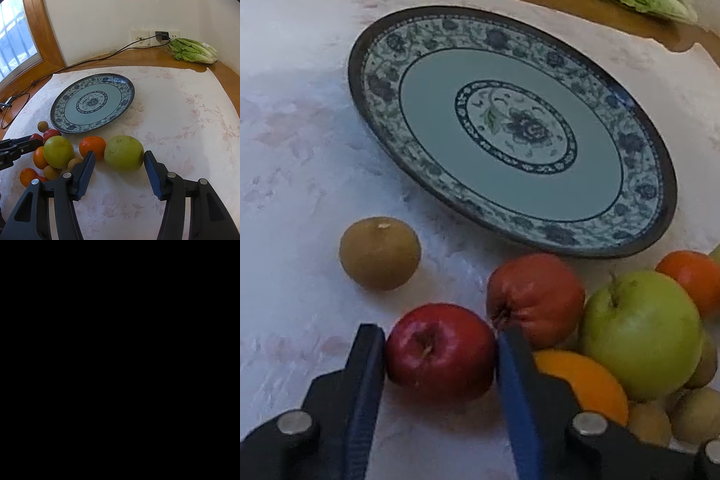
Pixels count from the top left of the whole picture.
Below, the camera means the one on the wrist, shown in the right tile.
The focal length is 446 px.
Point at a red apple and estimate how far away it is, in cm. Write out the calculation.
Pixel: (441, 350)
Edge pixels: (441, 303), (441, 403)
Size in the image = 403 - 303 = 100 px
True size ≈ 2.7 cm
Depth = focal length · true size / size in the image = 446 · 2.7 / 100 = 12.0 cm
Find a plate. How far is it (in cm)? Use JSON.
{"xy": [637, 136], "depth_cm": 23.8}
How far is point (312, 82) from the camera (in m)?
0.20
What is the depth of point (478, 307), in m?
0.15
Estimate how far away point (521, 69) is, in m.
0.25
